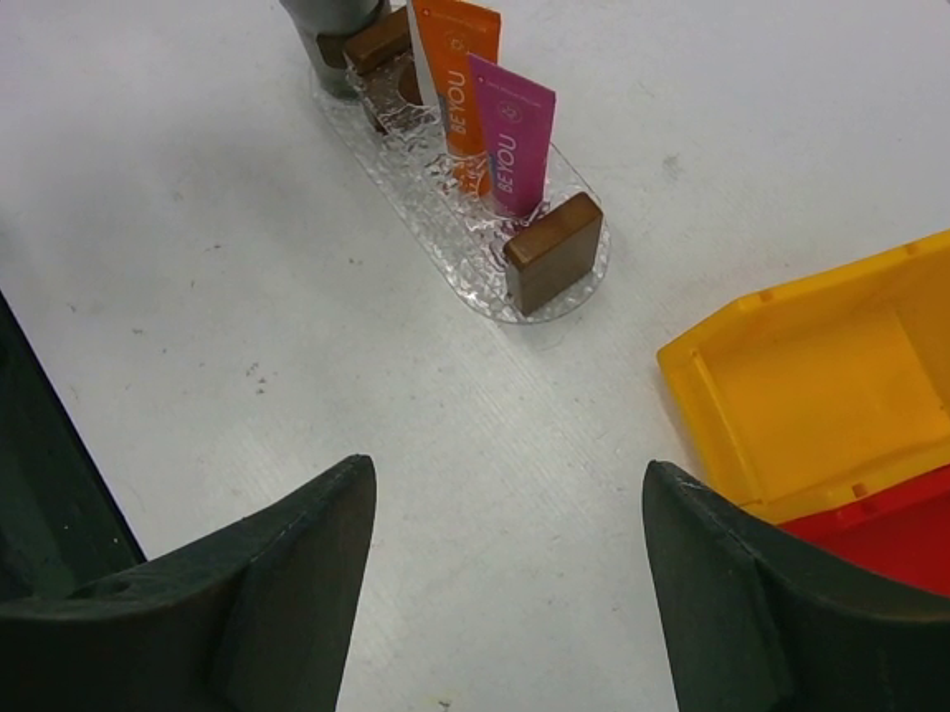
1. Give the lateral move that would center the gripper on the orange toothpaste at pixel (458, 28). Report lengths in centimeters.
Roughly 2.7 centimeters to the left.
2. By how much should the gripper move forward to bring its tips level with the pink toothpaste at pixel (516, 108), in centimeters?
22.1 centimeters or so.
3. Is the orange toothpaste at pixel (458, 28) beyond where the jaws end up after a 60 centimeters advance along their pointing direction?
no
